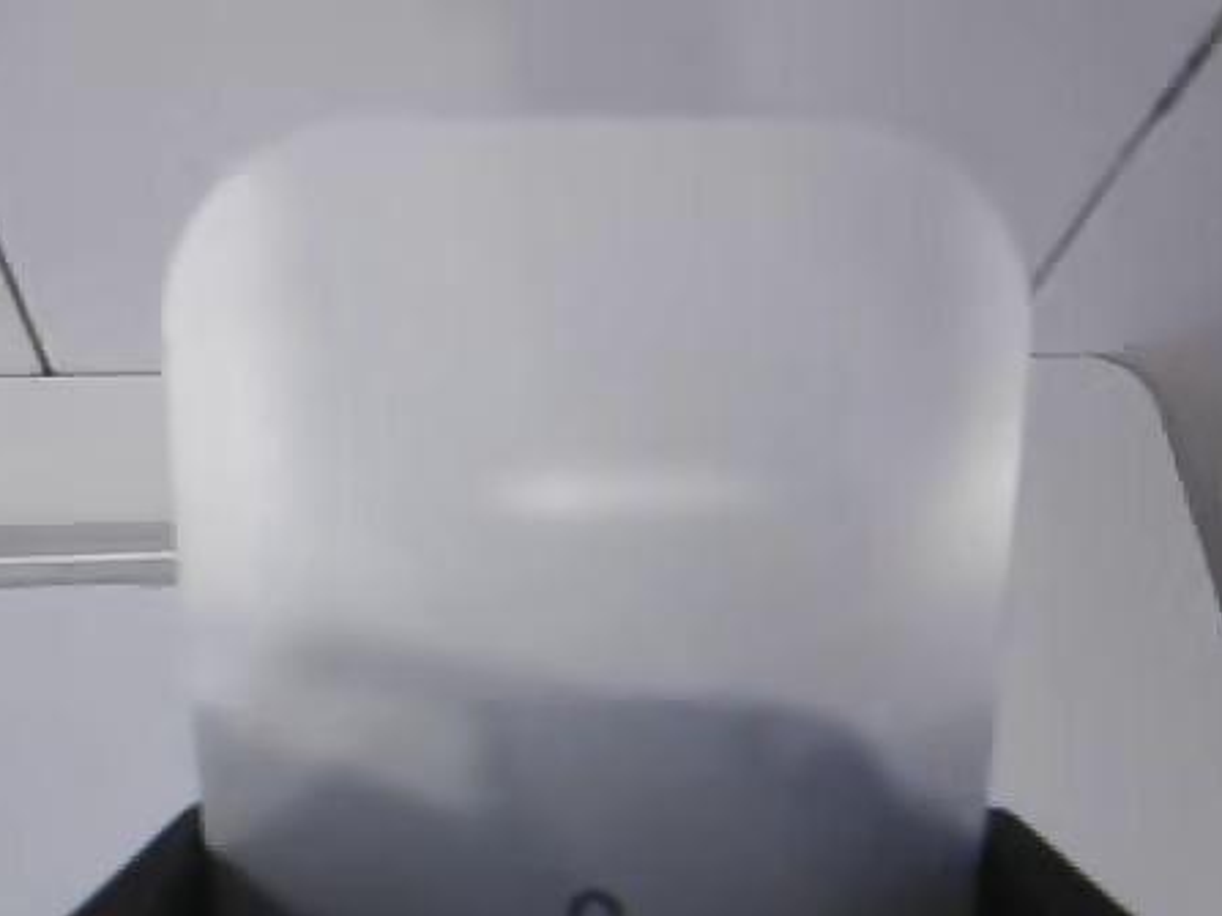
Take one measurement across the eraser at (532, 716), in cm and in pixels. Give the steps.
Physical span ≈ 5.9 cm
Edge pixels: (195, 716), (990, 716)
Span in the image = 990 - 195 = 795 px
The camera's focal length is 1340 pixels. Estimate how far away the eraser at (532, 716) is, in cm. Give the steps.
Depth = focal length · physical span / span in the image = 1340 · 5.9 / 795 = 9.9 cm
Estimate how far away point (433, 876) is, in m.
0.10
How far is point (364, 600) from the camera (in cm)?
9.6
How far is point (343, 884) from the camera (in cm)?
10.2
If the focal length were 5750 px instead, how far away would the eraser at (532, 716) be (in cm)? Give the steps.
Depth = focal length · physical span / span in the image = 5750 · 5.9 / 795 = 42.7 cm
